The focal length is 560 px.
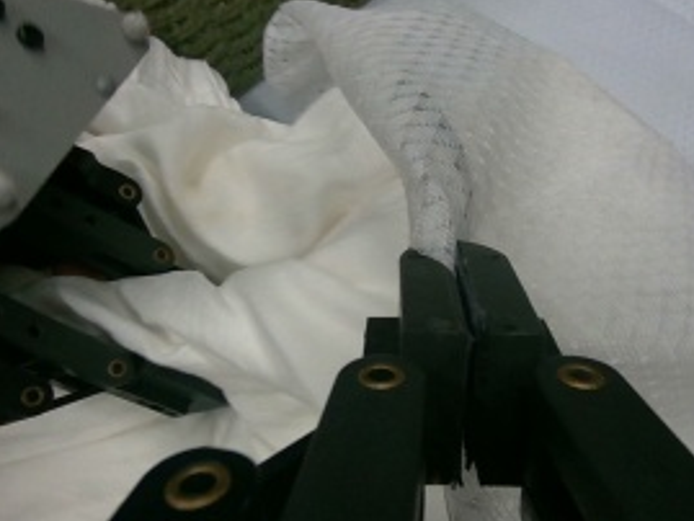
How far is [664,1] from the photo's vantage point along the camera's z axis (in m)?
0.317

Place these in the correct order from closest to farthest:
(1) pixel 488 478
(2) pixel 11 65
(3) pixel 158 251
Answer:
(1) pixel 488 478
(2) pixel 11 65
(3) pixel 158 251

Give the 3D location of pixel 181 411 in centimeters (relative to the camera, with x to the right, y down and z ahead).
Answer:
(-5.4, 5.0, 19.1)

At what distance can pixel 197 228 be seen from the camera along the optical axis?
0.224 meters

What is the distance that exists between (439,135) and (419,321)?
63 mm

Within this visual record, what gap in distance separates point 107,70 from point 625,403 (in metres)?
0.114

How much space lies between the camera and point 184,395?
19.0 centimetres

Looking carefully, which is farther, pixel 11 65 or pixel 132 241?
pixel 132 241

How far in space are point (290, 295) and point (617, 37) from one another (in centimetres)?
25.6

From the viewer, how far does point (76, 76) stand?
11.5cm

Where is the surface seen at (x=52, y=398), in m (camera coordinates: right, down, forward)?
(-0.086, 0.041, 0.173)

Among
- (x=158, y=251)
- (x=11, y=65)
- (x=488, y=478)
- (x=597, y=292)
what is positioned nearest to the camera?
(x=488, y=478)

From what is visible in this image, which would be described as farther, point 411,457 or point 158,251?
point 158,251

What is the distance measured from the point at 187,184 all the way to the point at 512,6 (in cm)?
22.7

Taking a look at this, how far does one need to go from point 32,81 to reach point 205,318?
97 mm

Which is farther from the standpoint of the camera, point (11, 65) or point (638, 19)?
point (638, 19)

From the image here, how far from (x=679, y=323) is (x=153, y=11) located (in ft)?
0.782

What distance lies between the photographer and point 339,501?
0.174 ft

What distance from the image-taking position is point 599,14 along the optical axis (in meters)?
0.319

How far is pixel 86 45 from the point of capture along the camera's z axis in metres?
0.117

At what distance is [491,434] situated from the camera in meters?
0.079

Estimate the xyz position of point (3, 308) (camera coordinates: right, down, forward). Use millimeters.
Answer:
(-89, 12, 156)

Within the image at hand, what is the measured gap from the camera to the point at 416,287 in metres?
0.089
